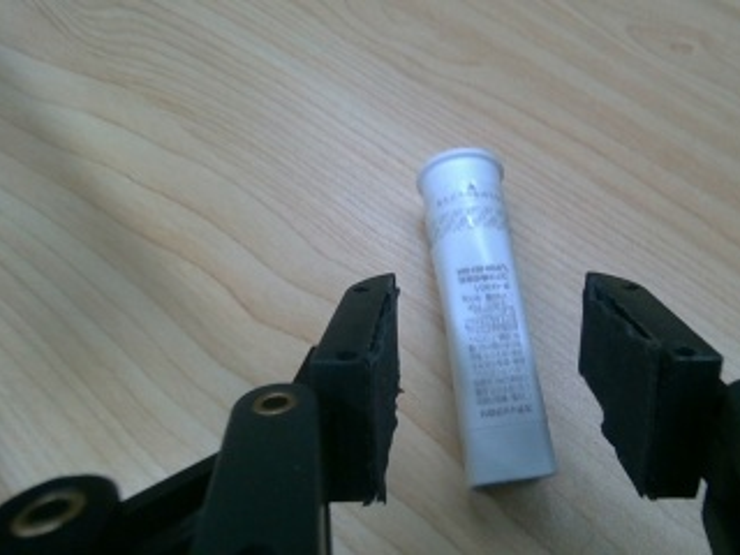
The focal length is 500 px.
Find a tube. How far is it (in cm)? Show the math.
Pixel: (484, 317)
Edges: (458, 148), (513, 481)
Span in pixels = √((513 − 458)² + (481 − 148)²) = 338 px
Actual span ≈ 8.8 cm
Distance = focal length × actual span ÷ span in pixels = 500 × 8.8 ÷ 338 = 13.0 cm
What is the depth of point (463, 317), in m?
0.124
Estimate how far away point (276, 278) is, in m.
0.151
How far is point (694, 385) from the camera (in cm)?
7.0
